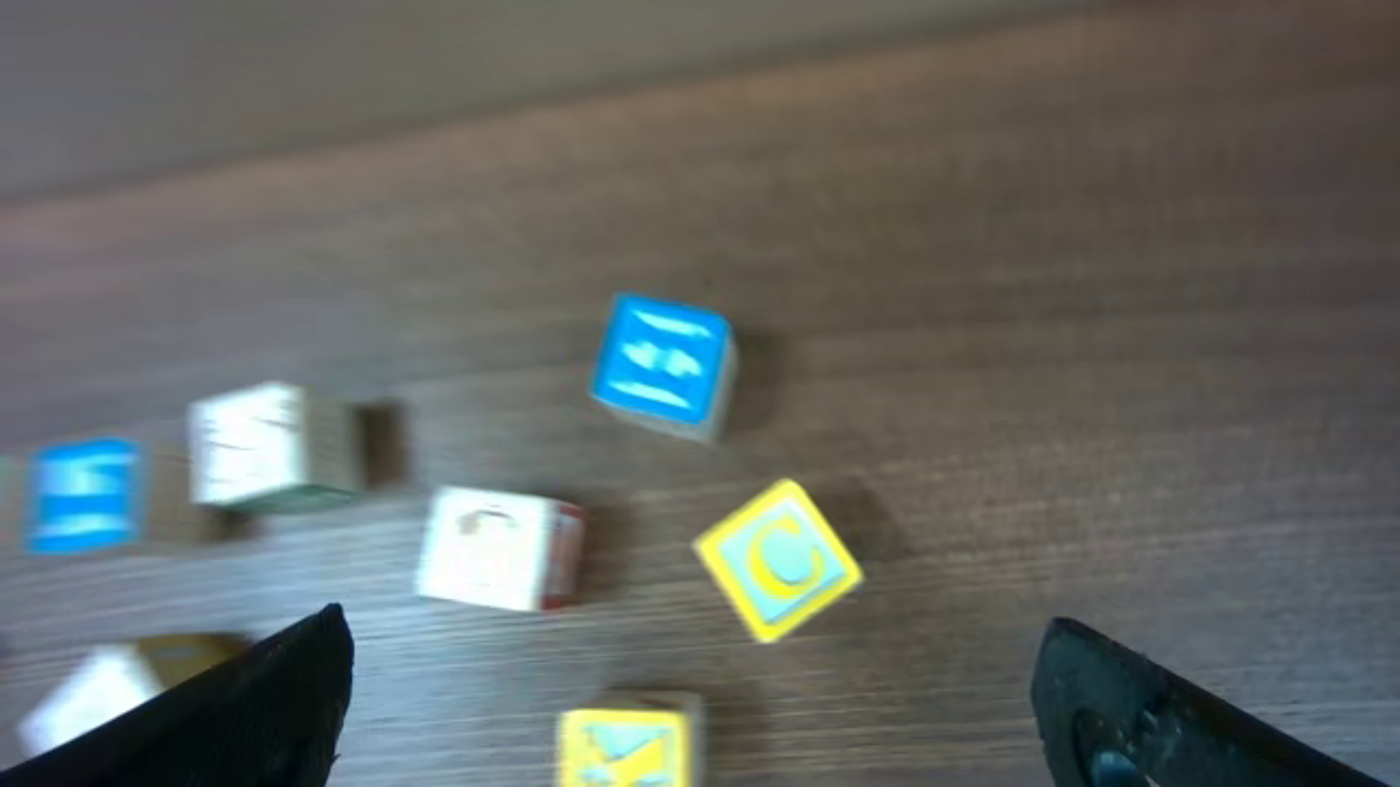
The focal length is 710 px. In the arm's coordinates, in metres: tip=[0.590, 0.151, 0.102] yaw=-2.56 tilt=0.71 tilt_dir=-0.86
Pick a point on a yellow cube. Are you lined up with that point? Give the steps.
Yellow cube: pixel (775, 556)
Where the gripper would land if it went straight down: (738, 620)
Offset right in the image ≈ 0.011 m
Offset up in the image ≈ 0.017 m
Image right, in the arm's axes = (cos(yaw), sin(yaw)) = (cos(-2.56), sin(-2.56)) = (-0.836, -0.549)
Image up, in the arm's axes = (-sin(yaw), cos(yaw)) = (0.549, -0.836)
Move = offset right × image right + offset up × image up = 0.011 × (-0.836, -0.549) + 0.017 × (0.549, -0.836) = (0.000, -0.020) m
Target = tip + move = (0.590, 0.151) + (0.000, -0.020) = (0.590, 0.131) m
Distance to move = √(0.000² + (-0.020)²) = 0.02000 m
Lined up (within 0.02 m)? 0.02000 ≥ 0.02, so no
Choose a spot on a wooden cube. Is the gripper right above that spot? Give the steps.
Wooden cube: pixel (504, 543)
Where the gripper would land if it went straight down: (738, 620)
Offset right in the image ≈ -0.059 m
Offset up in the image ≈ 0.020 m
Image right, in the arm's axes = (cos(yaw), sin(yaw)) = (cos(-2.56), sin(-2.56)) = (-0.836, -0.549)
Image up, in the arm's axes = (-sin(yaw), cos(yaw)) = (0.549, -0.836)
Move = offset right × image right + offset up × image up = -0.059 × (-0.836, -0.549) + 0.020 × (0.549, -0.836) = (0.060, 0.016) m
Target = tip + move = (0.590, 0.151) + (0.060, 0.016) = (0.650, 0.167) m
Distance to move = √(0.060² + 0.016²) = 0.062 m
Lined up (within 0.02 m)? 0.062 ≥ 0.02, so no
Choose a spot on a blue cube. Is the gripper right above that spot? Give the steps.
Blue cube: pixel (668, 359)
Where the gripper would land if it went straight down: (738, 620)
Offset right in the image ≈ -0.016 m
Offset up in the image ≈ 0.068 m
Image right, in the arm's axes = (cos(yaw), sin(yaw)) = (cos(-2.56), sin(-2.56)) = (-0.836, -0.549)
Image up, in the arm's axes = (-sin(yaw), cos(yaw)) = (0.549, -0.836)
Move = offset right × image right + offset up × image up = -0.016 × (-0.836, -0.549) + 0.068 × (0.549, -0.836) = (0.051, -0.048) m
Target = tip + move = (0.590, 0.151) + (0.051, -0.048) = (0.641, 0.103) m
Distance to move = √(0.051² + (-0.048)²) = 0.070 m
Lined up (within 0.02 m)? 0.070 ≥ 0.02, so no
